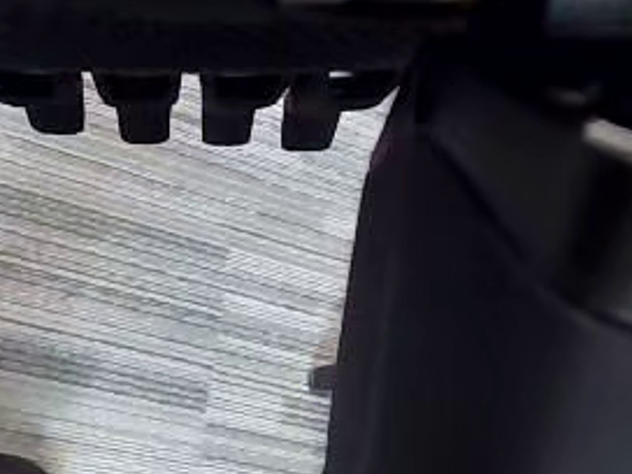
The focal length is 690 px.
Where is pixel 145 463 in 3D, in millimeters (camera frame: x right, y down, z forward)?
(-139, 185, 549)

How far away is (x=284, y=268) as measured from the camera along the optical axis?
645mm

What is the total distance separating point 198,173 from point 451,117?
1.912 feet

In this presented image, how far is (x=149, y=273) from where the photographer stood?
58.1 cm

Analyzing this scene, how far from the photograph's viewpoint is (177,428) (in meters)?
0.568

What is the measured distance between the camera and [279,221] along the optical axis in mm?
652

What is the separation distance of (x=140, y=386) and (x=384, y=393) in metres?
0.538

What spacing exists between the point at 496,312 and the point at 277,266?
59.6 cm

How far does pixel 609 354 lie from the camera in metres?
0.043

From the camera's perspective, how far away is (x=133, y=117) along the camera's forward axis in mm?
124

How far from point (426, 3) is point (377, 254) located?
0.020 meters

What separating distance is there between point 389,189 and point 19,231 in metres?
0.536

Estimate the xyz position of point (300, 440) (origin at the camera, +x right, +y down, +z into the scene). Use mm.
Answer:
(-15, 180, 620)

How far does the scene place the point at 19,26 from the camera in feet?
0.193

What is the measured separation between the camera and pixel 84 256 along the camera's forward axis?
1.825ft

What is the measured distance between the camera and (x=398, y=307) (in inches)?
2.16

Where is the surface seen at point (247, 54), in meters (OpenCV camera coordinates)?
(-0.006, -0.017, 0.065)
